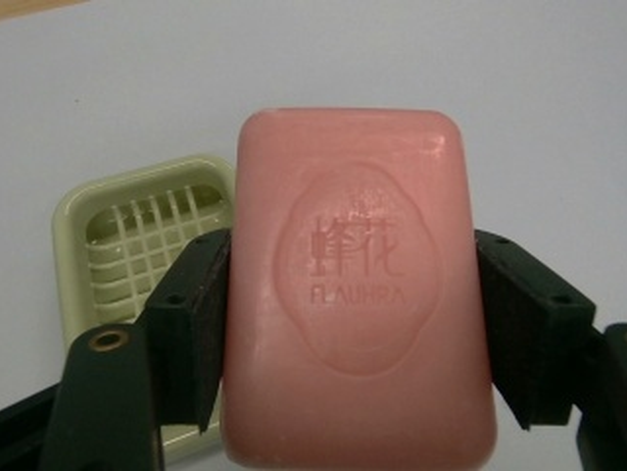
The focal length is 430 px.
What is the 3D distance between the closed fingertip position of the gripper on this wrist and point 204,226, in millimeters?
107

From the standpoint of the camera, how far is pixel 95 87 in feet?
0.844

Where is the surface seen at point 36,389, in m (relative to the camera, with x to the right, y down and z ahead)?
(-0.120, 0.067, 0.179)

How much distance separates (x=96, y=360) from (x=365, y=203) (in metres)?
0.054

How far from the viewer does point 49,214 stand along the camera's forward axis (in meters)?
0.217

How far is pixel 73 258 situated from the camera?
176mm

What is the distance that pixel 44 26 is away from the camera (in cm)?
27.7

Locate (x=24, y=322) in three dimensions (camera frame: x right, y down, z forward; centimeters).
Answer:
(-13.4, 4.0, 19.2)

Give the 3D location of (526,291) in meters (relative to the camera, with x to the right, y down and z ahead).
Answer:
(0.036, 0.010, 0.073)

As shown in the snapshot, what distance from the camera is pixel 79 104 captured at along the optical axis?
0.821ft

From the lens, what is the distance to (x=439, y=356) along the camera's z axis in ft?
0.254

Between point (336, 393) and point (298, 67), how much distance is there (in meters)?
0.243

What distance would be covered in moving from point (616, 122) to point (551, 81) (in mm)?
47

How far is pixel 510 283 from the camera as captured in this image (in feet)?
0.253

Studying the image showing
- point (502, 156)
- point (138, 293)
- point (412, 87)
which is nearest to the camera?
point (138, 293)

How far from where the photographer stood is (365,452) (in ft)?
0.239

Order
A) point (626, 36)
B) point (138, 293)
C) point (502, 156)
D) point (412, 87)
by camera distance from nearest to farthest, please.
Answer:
point (138, 293), point (502, 156), point (412, 87), point (626, 36)

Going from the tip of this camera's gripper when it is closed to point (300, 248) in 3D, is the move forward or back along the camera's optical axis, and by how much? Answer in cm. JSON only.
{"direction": "back", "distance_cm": 3.2}

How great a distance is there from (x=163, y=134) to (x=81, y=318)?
12.2 centimetres

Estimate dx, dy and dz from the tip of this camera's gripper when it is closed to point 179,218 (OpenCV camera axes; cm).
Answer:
(-7.1, -1.6, 9.0)

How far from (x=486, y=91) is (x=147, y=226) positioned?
0.224m

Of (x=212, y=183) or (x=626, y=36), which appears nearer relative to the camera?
(x=212, y=183)

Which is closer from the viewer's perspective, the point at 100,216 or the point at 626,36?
the point at 100,216

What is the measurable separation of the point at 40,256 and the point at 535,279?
0.218m

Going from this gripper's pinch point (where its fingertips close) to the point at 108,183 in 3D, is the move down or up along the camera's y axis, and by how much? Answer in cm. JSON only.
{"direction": "up", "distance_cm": 3.1}

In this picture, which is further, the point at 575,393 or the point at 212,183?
the point at 212,183

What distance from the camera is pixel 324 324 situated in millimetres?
78
